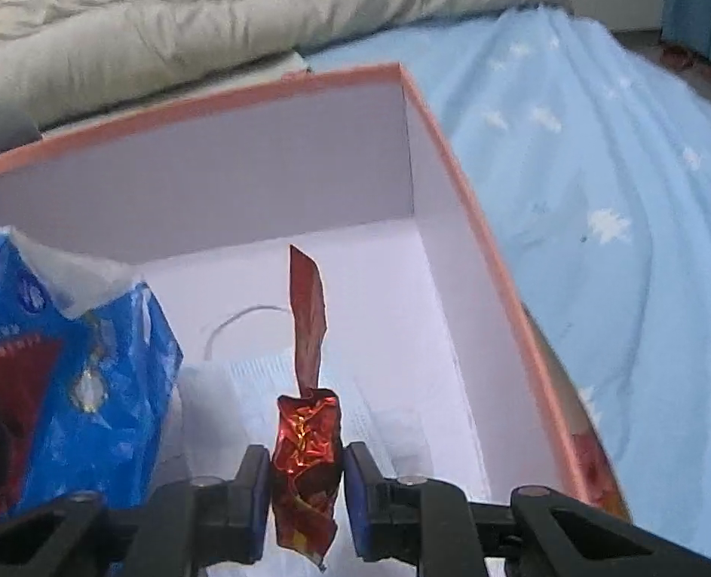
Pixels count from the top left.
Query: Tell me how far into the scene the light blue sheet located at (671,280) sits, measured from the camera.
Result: 32.2 cm or so.
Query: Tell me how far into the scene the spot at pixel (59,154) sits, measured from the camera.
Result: 32.3 cm or so.
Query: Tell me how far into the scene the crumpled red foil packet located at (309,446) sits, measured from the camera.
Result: 13.8 cm or so.
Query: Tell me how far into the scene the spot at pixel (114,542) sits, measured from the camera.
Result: 7.8 cm or so.
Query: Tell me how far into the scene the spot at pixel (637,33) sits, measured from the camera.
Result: 183.9 cm or so.
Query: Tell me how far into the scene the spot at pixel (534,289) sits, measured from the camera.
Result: 33.2 cm or so.
